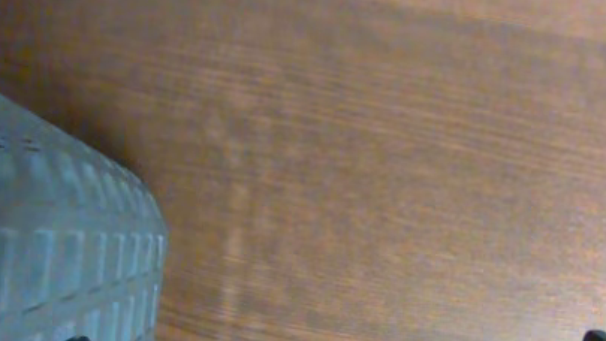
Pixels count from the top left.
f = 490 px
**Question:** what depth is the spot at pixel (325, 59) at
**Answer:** around 369 mm

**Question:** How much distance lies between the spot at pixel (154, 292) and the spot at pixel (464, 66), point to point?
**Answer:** around 276 mm

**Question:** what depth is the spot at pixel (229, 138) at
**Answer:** around 368 mm

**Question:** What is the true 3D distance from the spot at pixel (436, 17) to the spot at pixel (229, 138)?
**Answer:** around 180 mm

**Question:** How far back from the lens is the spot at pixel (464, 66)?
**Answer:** around 358 mm

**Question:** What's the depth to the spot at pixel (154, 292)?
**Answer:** around 341 mm

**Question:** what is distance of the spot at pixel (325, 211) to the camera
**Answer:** around 354 mm

